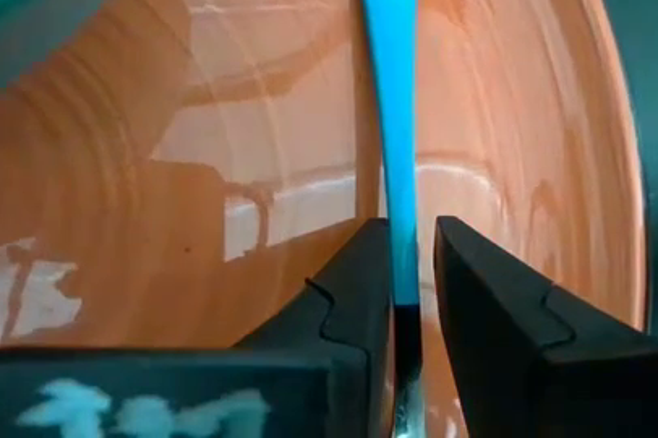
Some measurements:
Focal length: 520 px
> Compute the lateral displacement of the light-blue fork handle at column 381, row 65 from the center of the fingertips. I need it in mm.
Left by 6 mm
> How far should the end effector advance along its axis to be level with the light-blue fork handle at column 381, row 65? I need it in mm.
About 11 mm
